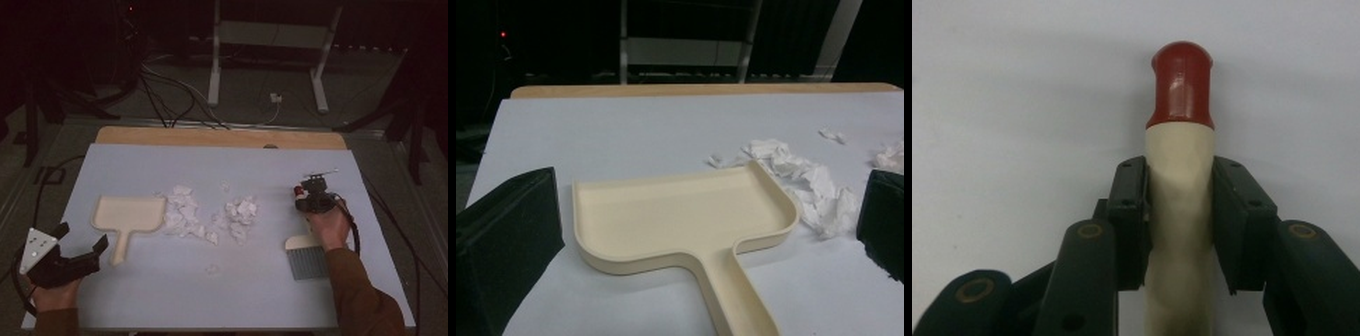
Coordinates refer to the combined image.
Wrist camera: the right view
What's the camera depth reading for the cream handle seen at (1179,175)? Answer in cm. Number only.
8.6

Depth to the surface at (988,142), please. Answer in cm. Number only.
12.3

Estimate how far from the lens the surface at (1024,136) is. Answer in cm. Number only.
12.4

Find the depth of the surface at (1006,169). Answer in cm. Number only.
12.0

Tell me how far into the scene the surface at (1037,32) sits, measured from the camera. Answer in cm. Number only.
13.4

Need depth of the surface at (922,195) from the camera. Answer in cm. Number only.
11.9

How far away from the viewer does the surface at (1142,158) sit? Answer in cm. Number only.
9.6

